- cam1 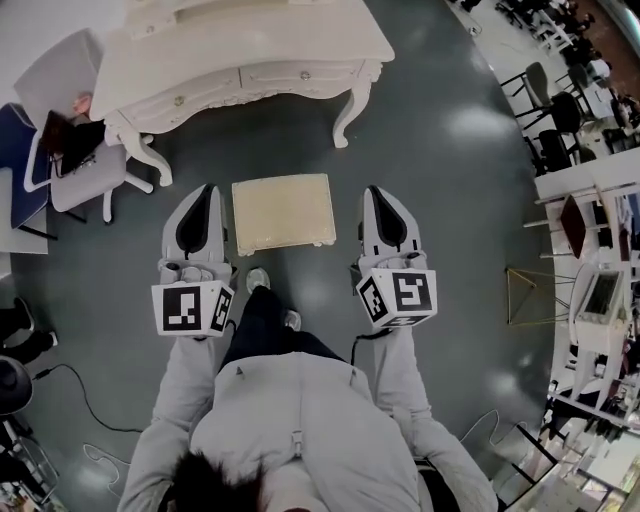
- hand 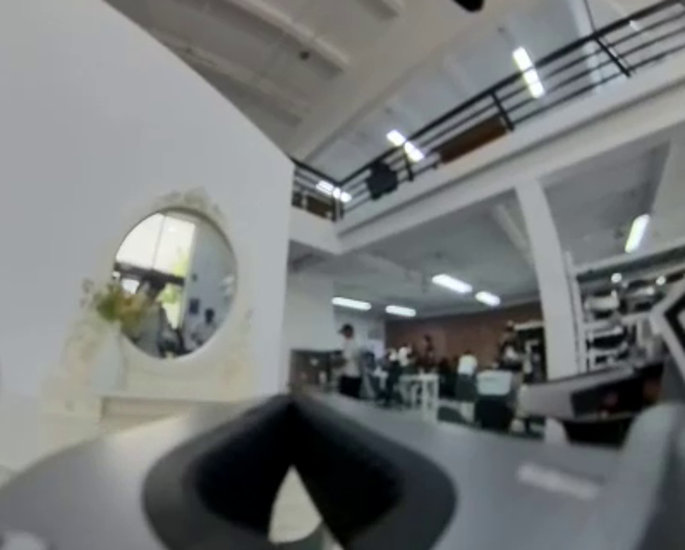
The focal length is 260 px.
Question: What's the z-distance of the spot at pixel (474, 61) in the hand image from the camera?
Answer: ~3708 millimetres.

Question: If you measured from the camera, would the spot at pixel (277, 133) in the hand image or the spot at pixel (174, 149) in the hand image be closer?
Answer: The spot at pixel (174, 149) in the hand image.

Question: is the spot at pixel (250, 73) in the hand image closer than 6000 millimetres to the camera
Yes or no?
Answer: Yes.

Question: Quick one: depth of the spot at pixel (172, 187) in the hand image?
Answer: ~785 millimetres.

